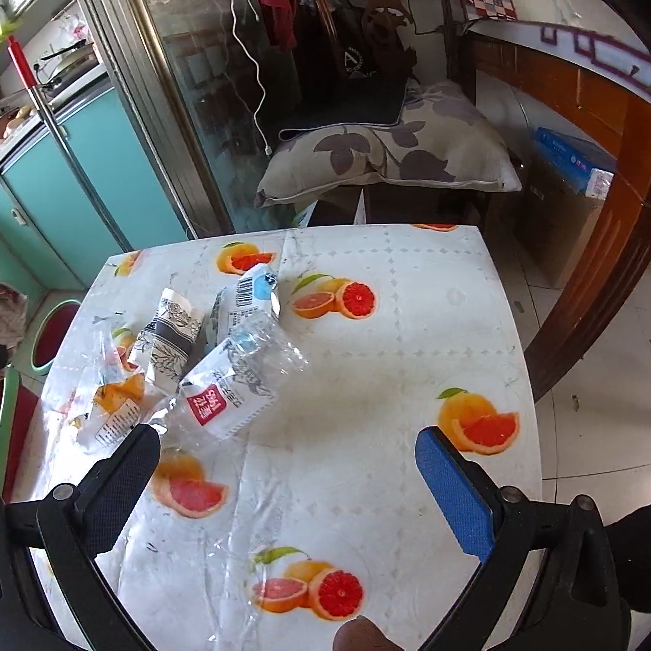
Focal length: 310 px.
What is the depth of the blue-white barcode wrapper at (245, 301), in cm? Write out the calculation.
Real size ≈ 7.3 cm
Edge pixels: (206, 321), (276, 286)
Size in the image = √((276 − 206)² + (321 − 286)²) = 78 px
Depth = focal length × real size ÷ size in the image = 310 × 7.3 ÷ 78 = 29.0 cm
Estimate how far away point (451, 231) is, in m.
0.31
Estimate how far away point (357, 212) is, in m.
0.56
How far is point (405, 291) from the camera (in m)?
0.28
